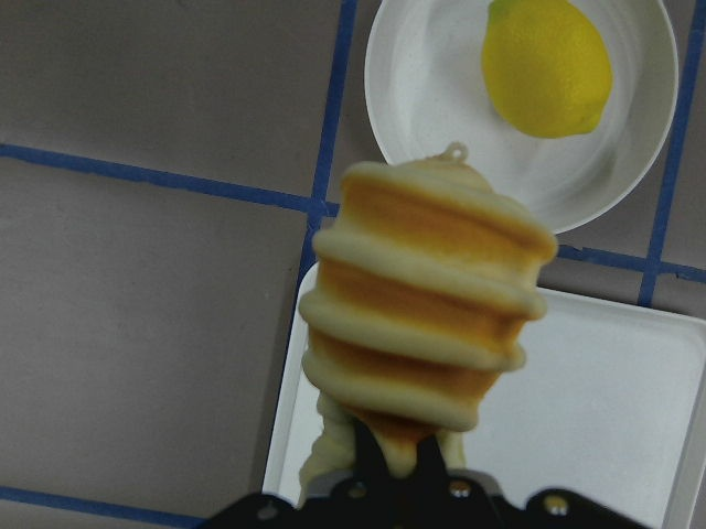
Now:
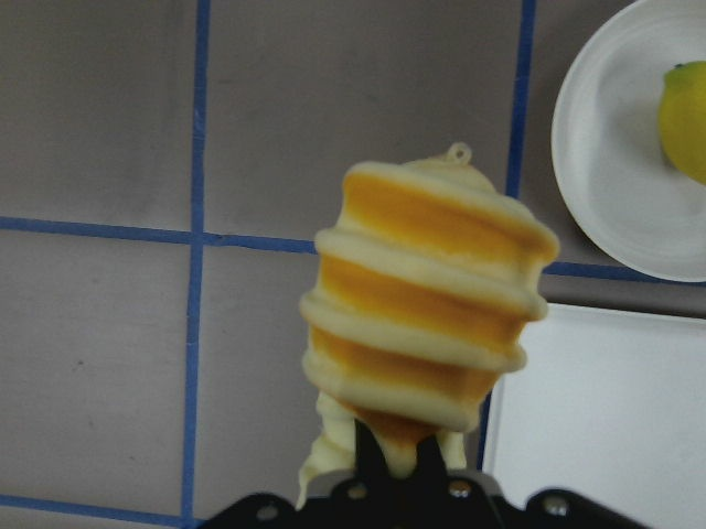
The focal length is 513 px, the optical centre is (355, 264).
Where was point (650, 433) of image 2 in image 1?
hidden
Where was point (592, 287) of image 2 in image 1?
hidden
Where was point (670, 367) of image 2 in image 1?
hidden
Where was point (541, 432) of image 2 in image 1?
hidden
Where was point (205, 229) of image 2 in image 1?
out of view
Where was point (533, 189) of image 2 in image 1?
[354, 125]
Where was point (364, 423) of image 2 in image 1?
moved
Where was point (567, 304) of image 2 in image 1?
hidden
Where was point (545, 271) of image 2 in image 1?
hidden
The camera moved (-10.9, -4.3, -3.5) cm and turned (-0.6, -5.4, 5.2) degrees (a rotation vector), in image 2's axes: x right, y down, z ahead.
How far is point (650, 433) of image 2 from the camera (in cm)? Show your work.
Match in image 1: hidden, so can't triangulate
Estimated depth: about 39.6 cm
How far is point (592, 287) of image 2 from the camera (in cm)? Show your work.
Match in image 1: hidden, so can't triangulate
Estimated depth: about 38.7 cm
